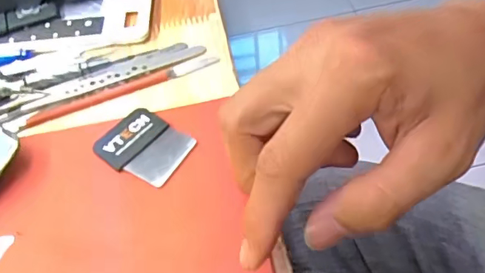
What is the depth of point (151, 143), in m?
0.269
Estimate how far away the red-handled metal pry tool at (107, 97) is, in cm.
30.7
